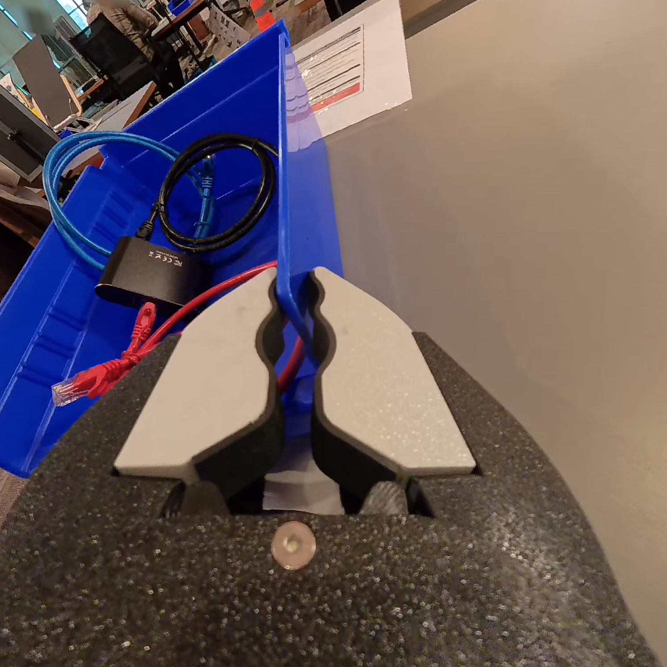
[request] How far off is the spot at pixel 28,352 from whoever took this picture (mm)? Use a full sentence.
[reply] The distance from the camera to the spot at pixel 28,352 is 211 millimeters.
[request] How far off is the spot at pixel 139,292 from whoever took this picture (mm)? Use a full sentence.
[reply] The distance from the camera to the spot at pixel 139,292 is 242 millimeters.
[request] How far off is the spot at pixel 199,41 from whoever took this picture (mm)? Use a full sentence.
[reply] The distance from the camera to the spot at pixel 199,41 is 4126 millimeters.
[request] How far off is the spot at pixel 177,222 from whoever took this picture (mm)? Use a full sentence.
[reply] The distance from the camera to the spot at pixel 177,222 is 359 millimeters.
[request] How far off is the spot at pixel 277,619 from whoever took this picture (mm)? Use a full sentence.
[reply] The distance from the camera to the spot at pixel 277,619 is 46 millimeters.
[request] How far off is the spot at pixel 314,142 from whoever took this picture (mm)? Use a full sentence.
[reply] The distance from the camera to the spot at pixel 314,142 is 238 millimeters.
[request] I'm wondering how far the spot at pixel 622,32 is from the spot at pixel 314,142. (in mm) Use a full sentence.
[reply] Measured point to point, the spot at pixel 314,142 and the spot at pixel 622,32 are 214 millimeters apart.
